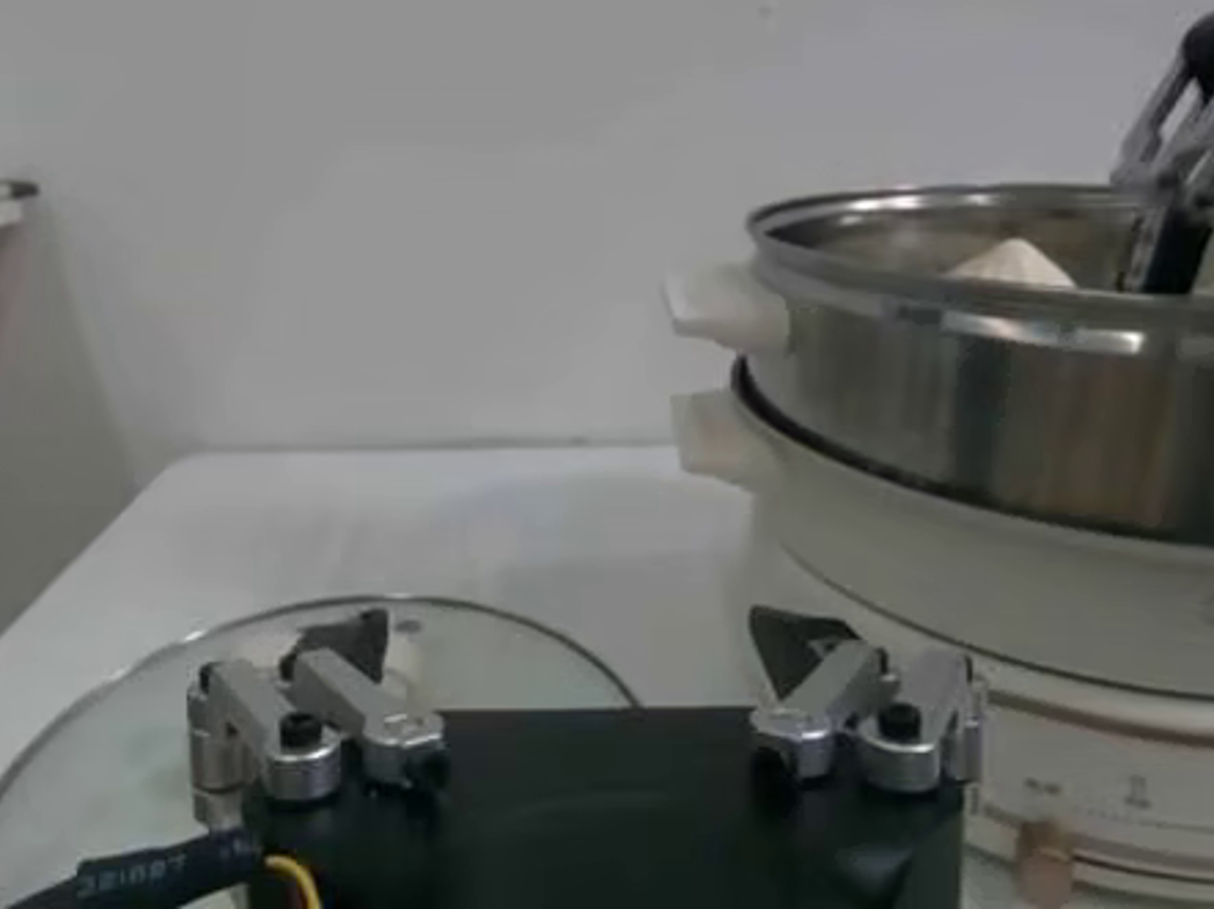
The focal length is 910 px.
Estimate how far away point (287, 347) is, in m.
0.708
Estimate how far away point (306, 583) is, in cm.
54.2
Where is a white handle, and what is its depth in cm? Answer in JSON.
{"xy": [726, 311], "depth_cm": 35.7}
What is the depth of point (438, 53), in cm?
62.8
